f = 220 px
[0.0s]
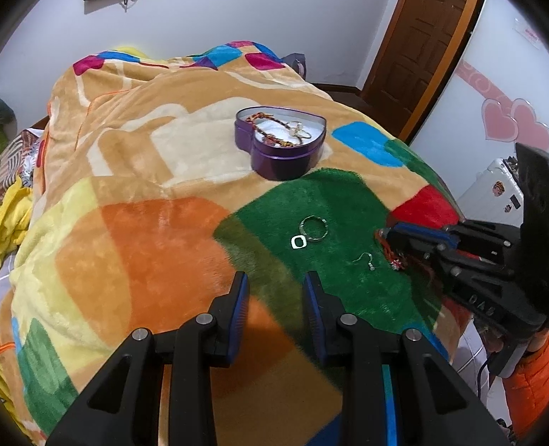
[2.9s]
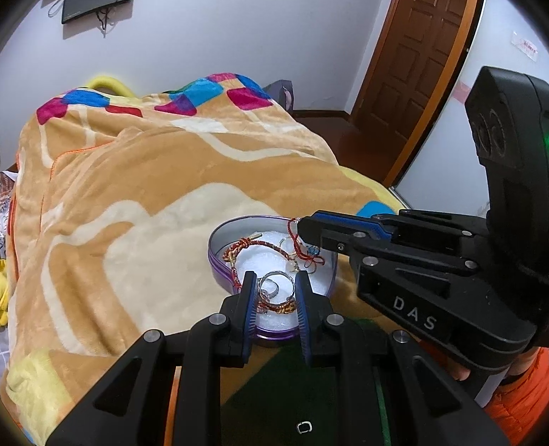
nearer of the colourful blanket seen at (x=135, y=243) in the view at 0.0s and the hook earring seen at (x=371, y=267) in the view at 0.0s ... colourful blanket
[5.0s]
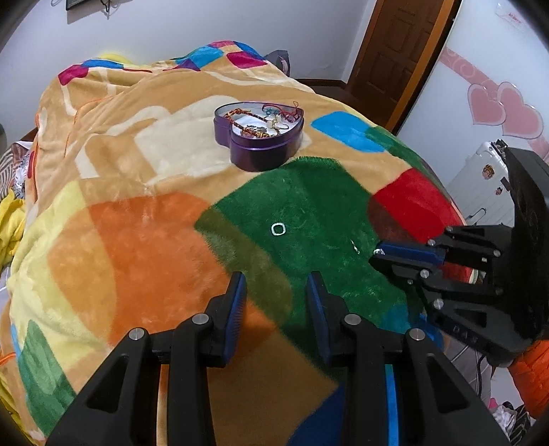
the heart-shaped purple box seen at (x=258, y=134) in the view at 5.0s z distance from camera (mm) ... 191
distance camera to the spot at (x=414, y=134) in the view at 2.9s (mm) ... 886
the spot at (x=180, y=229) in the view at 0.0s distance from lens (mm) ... 145
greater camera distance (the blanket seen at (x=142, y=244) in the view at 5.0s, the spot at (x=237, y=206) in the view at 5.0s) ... spot at (x=237, y=206) in the view at 5.0s
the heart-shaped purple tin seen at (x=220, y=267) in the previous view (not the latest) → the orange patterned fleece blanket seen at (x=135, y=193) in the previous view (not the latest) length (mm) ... 131
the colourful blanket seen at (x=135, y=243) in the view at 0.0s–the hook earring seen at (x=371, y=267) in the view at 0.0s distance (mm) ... 167
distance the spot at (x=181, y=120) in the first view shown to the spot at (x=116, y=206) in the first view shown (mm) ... 160
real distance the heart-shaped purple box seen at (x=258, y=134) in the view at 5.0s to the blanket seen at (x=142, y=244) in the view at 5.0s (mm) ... 138
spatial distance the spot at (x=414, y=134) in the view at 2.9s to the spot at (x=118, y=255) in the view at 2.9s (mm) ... 1225
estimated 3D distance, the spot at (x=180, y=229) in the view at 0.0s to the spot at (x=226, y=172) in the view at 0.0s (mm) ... 75
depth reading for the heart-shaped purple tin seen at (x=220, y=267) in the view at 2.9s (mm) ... 147
